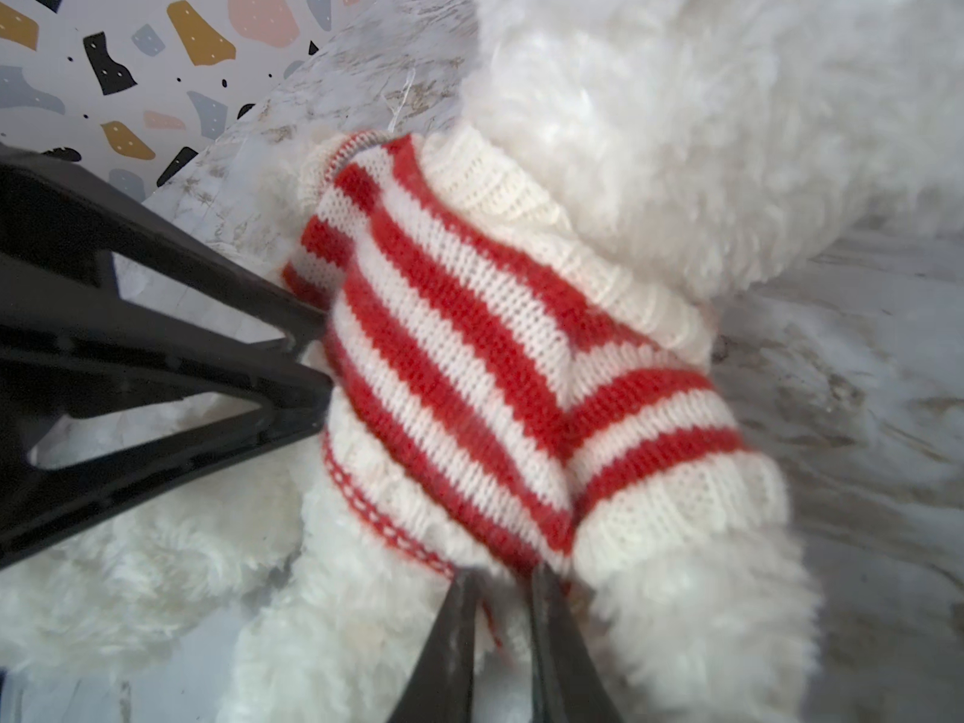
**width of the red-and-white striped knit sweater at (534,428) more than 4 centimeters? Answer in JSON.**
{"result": true}

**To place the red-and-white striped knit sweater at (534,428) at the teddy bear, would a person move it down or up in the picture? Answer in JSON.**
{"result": "up"}

